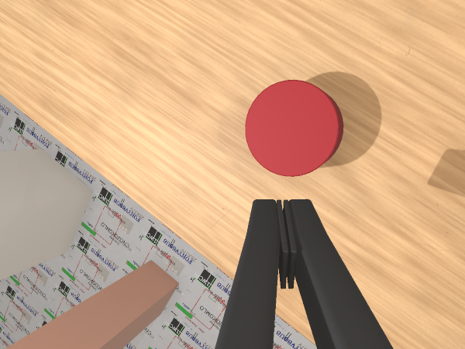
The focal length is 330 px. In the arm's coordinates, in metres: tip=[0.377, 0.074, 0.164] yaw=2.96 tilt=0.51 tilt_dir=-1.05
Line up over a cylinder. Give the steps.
Cylinder: pixel (293, 128)
Where the gripper would land: (318, 179)
Gap right in the image: about -0.009 m
Gap up in the image: about 0.029 m
Image right, in the arm's axes = (cos(yaw), sin(yaw)) = (cos(2.96), sin(2.96)) = (-0.984, 0.181)
Image up, in the arm's axes = (-sin(yaw), cos(yaw)) = (-0.181, -0.984)
Move = gap right * image right + gap up * image up = -0.009 * (-0.984, 0.181) + 0.029 * (-0.181, -0.984) = (0.004, -0.030) m
Target = tip + move = (0.377, 0.074) + (0.004, -0.030) = (0.381, 0.044) m
Distance to move = sqrt(0.004^2 + (-0.030)^2) = 0.030 m
Lined up to begin with (within 0.02 m)? 0.030 >= 0.02, so no
